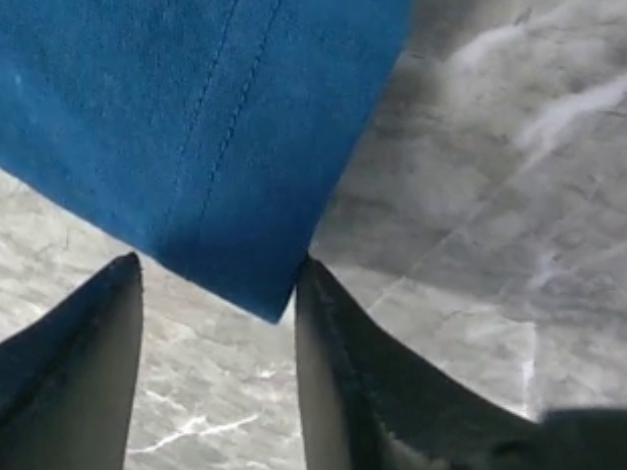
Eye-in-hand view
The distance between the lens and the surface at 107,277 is 13.1 centimeters.
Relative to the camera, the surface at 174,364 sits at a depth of 21.9 centimeters.
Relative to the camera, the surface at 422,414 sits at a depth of 8.0 centimeters.
